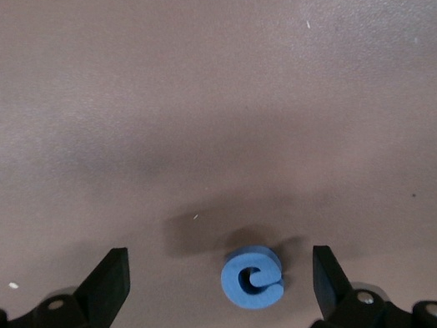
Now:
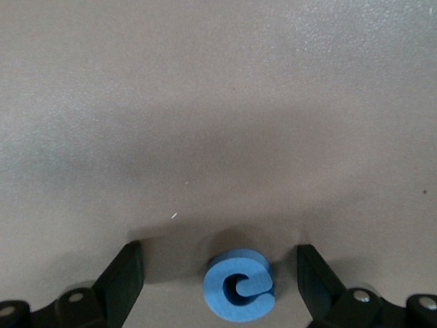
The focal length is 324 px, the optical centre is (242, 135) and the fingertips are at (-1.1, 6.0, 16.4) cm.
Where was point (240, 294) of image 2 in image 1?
[253, 285]
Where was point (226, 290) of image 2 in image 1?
[241, 281]
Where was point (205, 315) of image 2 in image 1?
[223, 302]
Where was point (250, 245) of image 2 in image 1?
[261, 241]
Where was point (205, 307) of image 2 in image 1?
[223, 295]
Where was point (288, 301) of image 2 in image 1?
[295, 291]
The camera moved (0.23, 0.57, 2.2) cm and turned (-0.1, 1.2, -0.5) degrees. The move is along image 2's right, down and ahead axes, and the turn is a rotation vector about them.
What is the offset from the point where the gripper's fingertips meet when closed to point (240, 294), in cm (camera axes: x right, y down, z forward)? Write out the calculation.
In image 1: (253, 285)
Lens distortion: small
With the camera's turn undone = (253, 285) rotated by (0.1, -1.2, 0.5) degrees = (245, 284)
Shift in y = 284 - 294 = -10 px
Pixels from centre = 284 - 135 = 149 px
Depth = (focal length * move down - pixels from centre * move ahead) / shift = (324 * 0.57 - 149 * 2.2) / (-10) = (184.68 - 327.8) / (-10) = -143.12 / (-10) = 14.3 cm
Right of the camera = (x - centre x) * depth / focal length = (240 - 242) * 14.3 / 324 = -0.1 cm
Down from the camera = (y - centre y) * depth / focal length = (294 - 135) * 14.3 / 324 = 7.0 cm
Offset = (right, down, depth) - fingertips = (-0.1, 7.0, 14.3) - (-1.1, 6.0, 16.4) = (1.0, 1.0, -2.1) cm
Between the fingers? yes
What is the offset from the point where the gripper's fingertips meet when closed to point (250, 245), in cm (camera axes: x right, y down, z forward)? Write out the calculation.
In image 1: (261, 241)
Lens distortion: small
With the camera's turn undone = (261, 241) rotated by (0.1, -1.2, 0.5) degrees = (253, 240)
Shift in y = 240 - 245 = -5 px, too small to triangulate
Depth by eye: about 14.6 cm
Right of the camera = (x - centre x) * depth / focal length = (250 - 242) * 14.6 / 324 = 0.4 cm
Down from the camera = (y - centre y) * depth / focal length = (245 - 135) * 14.6 / 324 = 5.0 cm
Offset = (right, down, depth) - fingertips = (0.4, 5.0, 14.6) - (-1.1, 6.0, 16.4) = (1.5, -1.0, -1.8) cm
Between the fingers? maybe
